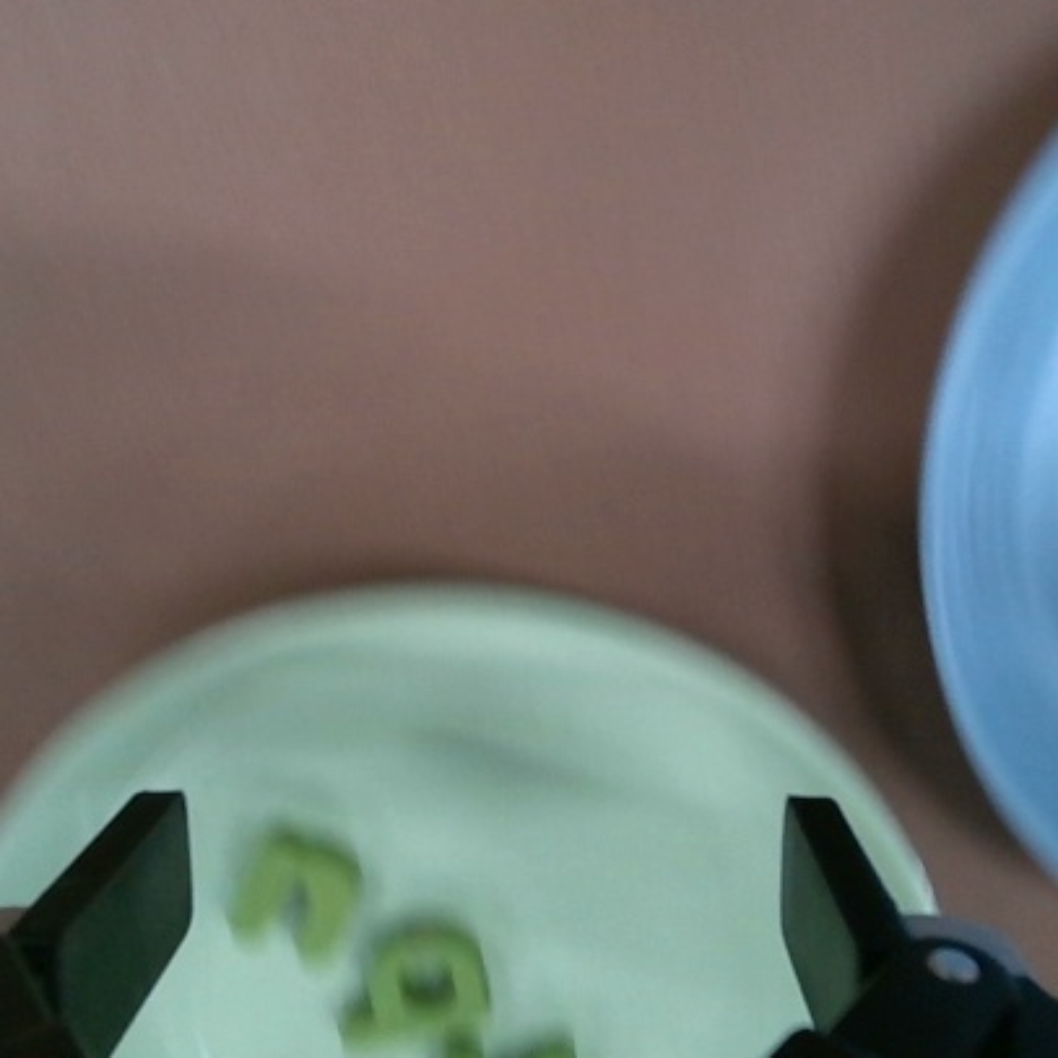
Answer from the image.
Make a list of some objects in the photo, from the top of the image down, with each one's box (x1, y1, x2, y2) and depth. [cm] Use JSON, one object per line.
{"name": "green letter", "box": [231, 829, 361, 964], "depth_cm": 20.2}
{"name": "green letter", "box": [341, 925, 491, 1048], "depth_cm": 20.8}

